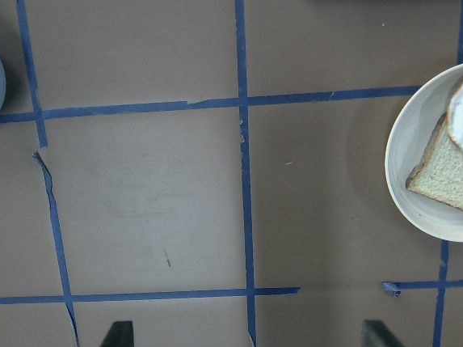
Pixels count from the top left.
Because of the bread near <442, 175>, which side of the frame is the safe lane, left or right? left
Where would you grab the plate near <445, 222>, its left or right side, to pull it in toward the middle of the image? left
